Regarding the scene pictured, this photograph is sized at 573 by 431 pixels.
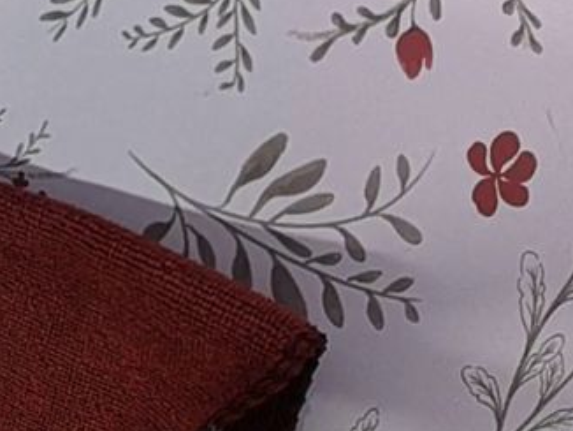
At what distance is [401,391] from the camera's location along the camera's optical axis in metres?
0.124

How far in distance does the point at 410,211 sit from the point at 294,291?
0.094 ft

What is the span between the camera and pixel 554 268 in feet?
0.401

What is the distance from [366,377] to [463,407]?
0.023 metres

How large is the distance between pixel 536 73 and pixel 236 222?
2.83 inches

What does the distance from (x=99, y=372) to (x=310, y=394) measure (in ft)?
0.147

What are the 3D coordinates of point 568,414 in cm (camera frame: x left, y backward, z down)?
(-6.6, -12.4, 4.6)

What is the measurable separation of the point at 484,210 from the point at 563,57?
3.8 centimetres

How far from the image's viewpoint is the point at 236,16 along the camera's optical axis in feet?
0.395

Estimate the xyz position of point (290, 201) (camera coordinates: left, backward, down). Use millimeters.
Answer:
(-1, -122, -3)

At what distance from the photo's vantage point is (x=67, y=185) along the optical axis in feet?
0.403

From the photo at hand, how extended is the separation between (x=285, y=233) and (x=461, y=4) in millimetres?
61

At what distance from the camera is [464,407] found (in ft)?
0.408

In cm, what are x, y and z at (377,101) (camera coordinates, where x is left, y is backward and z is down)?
(-1.9, -12.1, -2.3)

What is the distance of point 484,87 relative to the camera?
12.0 centimetres

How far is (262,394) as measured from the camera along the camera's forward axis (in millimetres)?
118

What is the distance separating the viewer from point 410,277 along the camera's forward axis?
0.123 metres

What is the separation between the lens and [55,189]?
123mm
